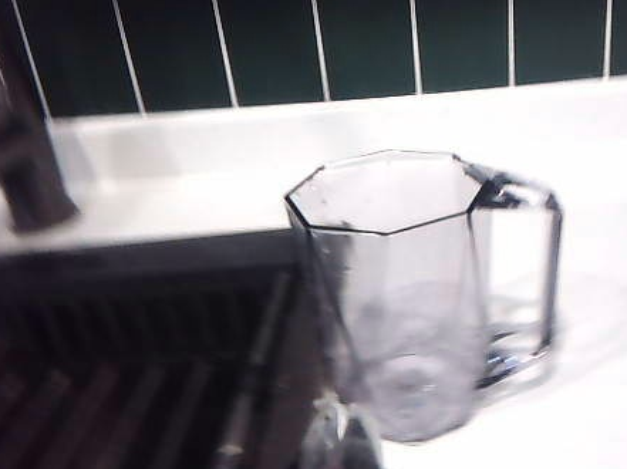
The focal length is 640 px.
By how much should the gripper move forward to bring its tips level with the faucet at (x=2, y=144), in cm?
31
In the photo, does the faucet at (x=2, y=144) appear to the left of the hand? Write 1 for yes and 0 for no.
1
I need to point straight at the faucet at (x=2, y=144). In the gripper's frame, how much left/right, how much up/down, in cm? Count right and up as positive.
[-26, -13]
